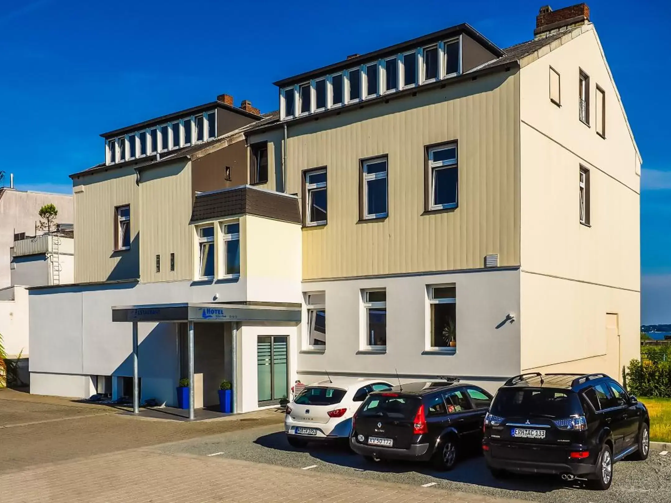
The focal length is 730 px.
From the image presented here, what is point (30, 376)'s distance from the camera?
92.1 feet

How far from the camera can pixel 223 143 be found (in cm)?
2390

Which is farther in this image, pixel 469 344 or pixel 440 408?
pixel 469 344

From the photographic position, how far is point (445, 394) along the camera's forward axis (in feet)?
42.8

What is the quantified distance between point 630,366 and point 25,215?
3932cm

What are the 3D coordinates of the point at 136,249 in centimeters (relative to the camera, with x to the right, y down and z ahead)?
(-717, -7, 2657)

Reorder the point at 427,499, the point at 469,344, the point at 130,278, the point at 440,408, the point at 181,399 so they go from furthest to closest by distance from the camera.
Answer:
1. the point at 130,278
2. the point at 181,399
3. the point at 469,344
4. the point at 440,408
5. the point at 427,499

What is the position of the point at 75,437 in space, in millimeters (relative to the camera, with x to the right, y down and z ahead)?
(-6031, 4333, 17191)

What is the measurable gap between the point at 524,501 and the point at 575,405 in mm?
1548

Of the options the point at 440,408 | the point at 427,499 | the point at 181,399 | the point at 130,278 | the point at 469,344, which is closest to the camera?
the point at 427,499

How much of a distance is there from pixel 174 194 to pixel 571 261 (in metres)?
12.4

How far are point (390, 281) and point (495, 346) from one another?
368 cm

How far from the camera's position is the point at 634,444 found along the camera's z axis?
12.2 meters

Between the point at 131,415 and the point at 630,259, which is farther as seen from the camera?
the point at 630,259

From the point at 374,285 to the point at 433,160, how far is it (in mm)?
3890

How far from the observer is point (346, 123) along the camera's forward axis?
71.4 ft

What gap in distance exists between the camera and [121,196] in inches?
1075

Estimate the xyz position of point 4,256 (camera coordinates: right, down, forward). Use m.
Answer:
(-21.30, 0.35, 47.73)

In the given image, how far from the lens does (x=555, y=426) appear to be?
1039 cm

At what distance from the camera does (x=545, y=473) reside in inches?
421

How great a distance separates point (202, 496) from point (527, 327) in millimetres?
10032

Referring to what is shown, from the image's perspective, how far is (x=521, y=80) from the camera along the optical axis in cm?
1824

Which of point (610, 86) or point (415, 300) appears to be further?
point (610, 86)
